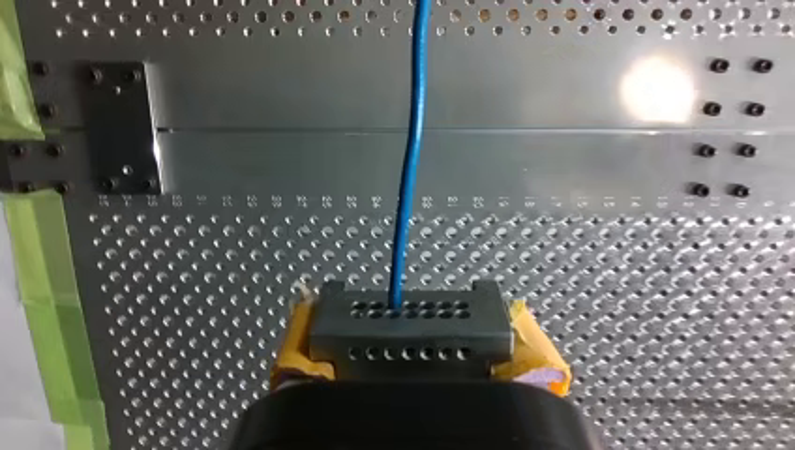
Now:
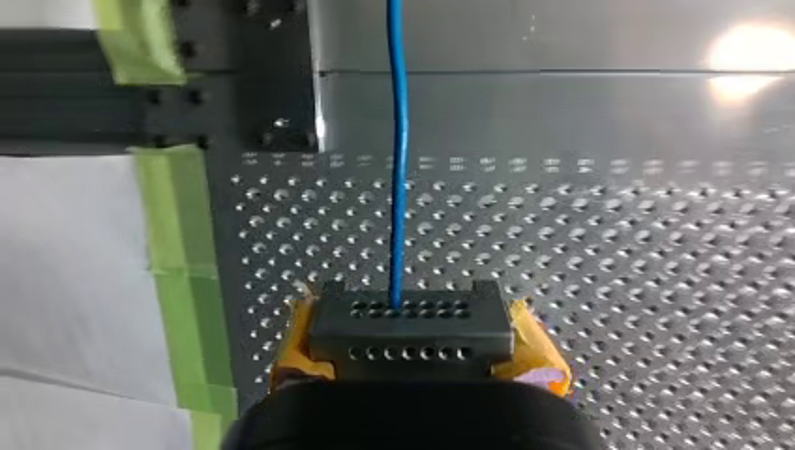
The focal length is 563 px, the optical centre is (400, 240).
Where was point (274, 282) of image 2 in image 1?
[130, 305]
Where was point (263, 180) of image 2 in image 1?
[115, 218]
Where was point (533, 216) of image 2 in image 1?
[343, 243]
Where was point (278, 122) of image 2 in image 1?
[124, 170]
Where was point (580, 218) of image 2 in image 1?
[379, 243]
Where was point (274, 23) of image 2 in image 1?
[118, 89]
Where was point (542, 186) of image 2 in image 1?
[347, 218]
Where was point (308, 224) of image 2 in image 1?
[156, 254]
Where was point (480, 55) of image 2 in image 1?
[287, 116]
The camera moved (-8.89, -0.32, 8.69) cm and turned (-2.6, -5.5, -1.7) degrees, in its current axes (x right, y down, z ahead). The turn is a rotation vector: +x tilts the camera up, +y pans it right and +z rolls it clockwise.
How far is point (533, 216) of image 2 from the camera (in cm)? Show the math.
Same point in image 1: (343, 243)
Lens distortion: small
Without the rotation = (343, 243) rotated by (2.6, 5.5, 1.7) degrees = (398, 217)
Disparity in x = 398 - 533 = -135 px
Pixels from centre = 398 - 400 = -2 px
Depth = (focal length · move right - pixels from centre · move ahead) / disparity = (563 · (-8.89) - (-2) · 8.69) / (-135) = (-5005.07 - (-17.38)) / (-135) = -4987.69 / (-135) = 36.9 cm
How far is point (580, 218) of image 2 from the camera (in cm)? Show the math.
Same point in image 1: (379, 243)
Lens distortion: small
Without the rotation = (379, 243) rotated by (2.6, 5.5, 1.7) degrees = (433, 218)
Disparity in x = 433 - 580 = -147 px
Pixels from centre = 433 - 400 = 33 px
Depth = (focal length · move right - pixels from centre · move ahead) / disparity = (563 · (-8.89) - 33 · 8.69) / (-147) = (-5005.07 - 286.77) / (-147) = -5291.84 / (-147) = 36.0 cm
